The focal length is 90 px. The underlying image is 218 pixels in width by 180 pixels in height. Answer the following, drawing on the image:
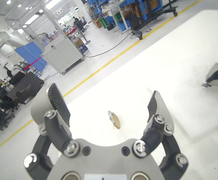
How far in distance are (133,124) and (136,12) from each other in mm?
2983

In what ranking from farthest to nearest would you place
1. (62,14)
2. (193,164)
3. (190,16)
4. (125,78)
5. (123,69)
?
(62,14) > (190,16) > (123,69) > (125,78) > (193,164)

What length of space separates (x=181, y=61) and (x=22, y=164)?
7.846 feet

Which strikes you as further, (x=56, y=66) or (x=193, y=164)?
(x=56, y=66)

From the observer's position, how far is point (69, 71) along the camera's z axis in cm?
289.5

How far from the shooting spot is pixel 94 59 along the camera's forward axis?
2.52 m

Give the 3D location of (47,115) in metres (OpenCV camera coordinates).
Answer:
(-0.051, 0.021, 0.076)

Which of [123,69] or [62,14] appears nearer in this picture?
[123,69]

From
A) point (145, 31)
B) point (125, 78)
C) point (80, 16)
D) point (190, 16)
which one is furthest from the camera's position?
point (80, 16)

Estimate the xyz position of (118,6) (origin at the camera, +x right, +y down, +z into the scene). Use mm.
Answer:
(237, -2195, 2300)

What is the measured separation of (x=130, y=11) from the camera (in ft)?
7.81

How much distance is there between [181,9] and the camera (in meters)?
1.84

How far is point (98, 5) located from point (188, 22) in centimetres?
541.4

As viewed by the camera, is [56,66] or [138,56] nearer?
[138,56]

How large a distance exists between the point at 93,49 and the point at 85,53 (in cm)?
37.5

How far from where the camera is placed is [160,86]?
12.17 inches

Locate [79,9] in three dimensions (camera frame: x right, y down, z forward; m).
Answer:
(-1.873, -5.129, 5.543)

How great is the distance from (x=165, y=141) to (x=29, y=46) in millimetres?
8342

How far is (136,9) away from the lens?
2314 millimetres

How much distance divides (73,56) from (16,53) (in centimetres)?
506.4

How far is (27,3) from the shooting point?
75.50 inches

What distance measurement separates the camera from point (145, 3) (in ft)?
6.83

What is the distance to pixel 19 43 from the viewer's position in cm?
540.6
